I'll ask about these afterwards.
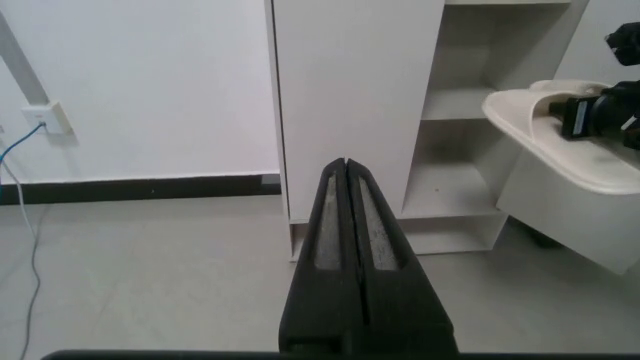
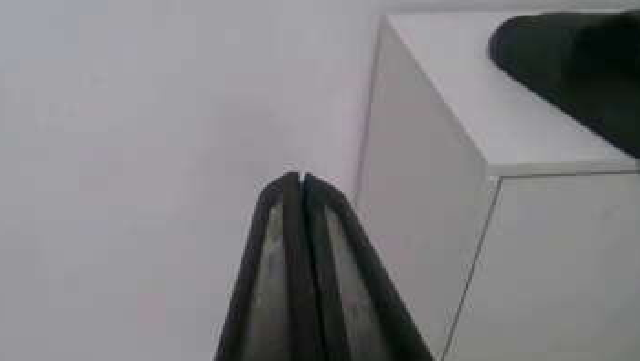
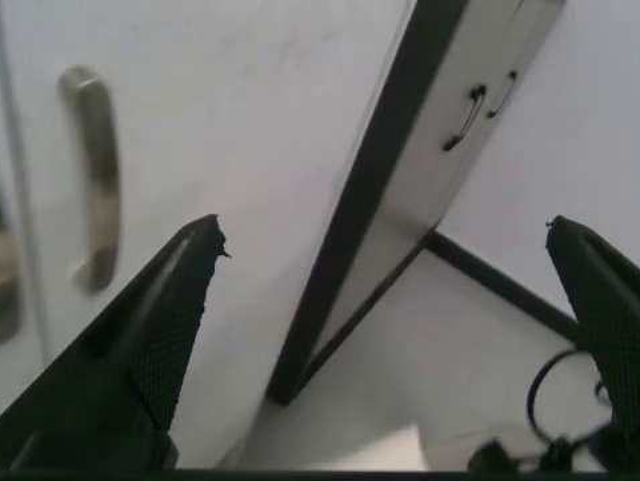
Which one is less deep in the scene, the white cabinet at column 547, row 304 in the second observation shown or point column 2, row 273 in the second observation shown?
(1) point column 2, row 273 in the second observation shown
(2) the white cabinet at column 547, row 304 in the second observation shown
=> (2) the white cabinet at column 547, row 304 in the second observation shown
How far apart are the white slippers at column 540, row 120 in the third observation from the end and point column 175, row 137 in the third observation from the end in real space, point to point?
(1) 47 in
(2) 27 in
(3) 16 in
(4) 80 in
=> (2) 27 in
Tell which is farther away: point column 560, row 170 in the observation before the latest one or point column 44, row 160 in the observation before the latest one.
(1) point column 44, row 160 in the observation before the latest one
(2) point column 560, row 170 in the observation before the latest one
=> (1) point column 44, row 160 in the observation before the latest one
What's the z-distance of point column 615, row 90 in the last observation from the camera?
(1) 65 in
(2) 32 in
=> (2) 32 in
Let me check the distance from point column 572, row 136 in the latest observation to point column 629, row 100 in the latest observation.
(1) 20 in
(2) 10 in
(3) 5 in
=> (3) 5 in
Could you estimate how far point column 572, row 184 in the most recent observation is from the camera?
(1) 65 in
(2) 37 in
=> (2) 37 in
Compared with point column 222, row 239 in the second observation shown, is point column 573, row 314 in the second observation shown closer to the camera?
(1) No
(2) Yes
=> (2) Yes
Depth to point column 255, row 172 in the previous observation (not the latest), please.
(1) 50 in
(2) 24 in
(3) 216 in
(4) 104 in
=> (2) 24 in
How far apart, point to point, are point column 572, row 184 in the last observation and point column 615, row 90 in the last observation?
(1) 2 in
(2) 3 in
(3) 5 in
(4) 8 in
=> (4) 8 in
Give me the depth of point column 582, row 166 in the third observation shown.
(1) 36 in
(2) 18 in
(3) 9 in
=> (1) 36 in
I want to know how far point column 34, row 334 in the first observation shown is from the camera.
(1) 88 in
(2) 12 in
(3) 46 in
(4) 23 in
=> (4) 23 in
